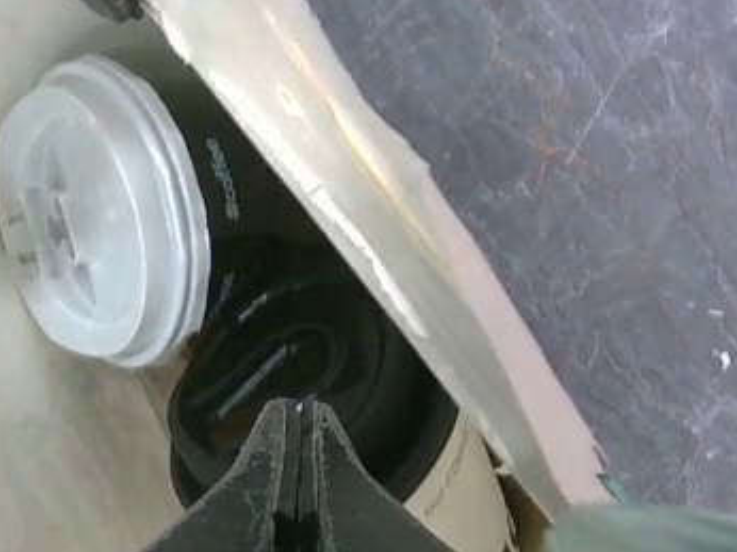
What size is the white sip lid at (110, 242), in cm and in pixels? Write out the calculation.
Physical span ≈ 8.4 cm
Edge pixels: (51, 72), (153, 363)
Apparent span = √((153 - 51)² + (363 - 72)²) = 308 px
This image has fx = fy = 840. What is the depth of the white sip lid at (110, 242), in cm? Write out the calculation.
Depth = focal length × physical span / apparent span = 840 × 8.4 / 308 = 22.9 cm
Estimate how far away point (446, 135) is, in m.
0.394
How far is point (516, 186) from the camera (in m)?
0.396
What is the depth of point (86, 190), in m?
0.230
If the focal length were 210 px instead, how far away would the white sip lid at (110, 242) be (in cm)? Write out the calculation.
Depth = focal length × physical span / apparent span = 210 × 8.4 / 308 = 5.7 cm
